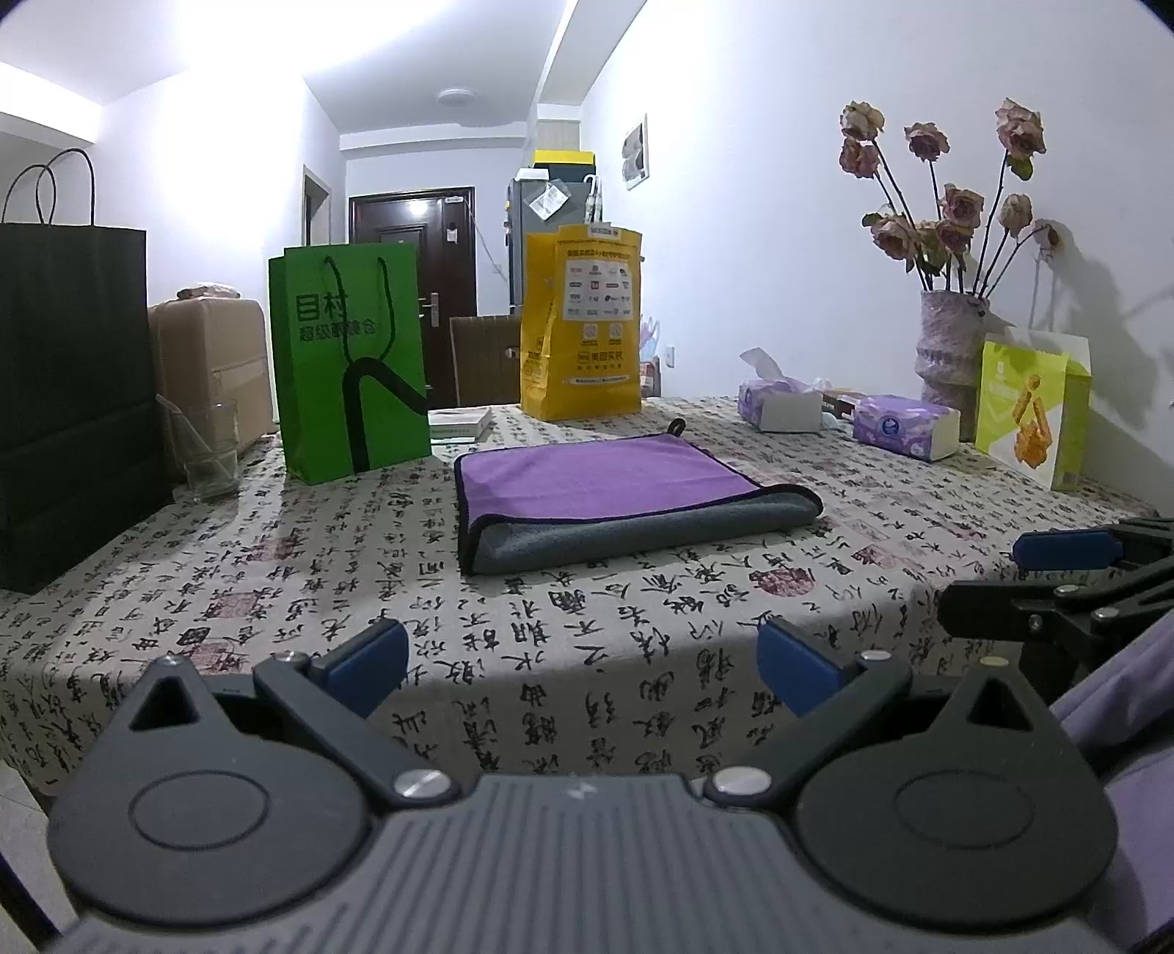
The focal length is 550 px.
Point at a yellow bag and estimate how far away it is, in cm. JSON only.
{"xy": [580, 310], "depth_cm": 79.6}
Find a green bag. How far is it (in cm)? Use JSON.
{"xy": [348, 352], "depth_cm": 56.8}
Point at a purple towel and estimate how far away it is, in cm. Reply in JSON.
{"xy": [593, 498], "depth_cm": 50.3}
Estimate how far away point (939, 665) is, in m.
0.317
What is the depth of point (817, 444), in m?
0.702
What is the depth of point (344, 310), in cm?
55.2
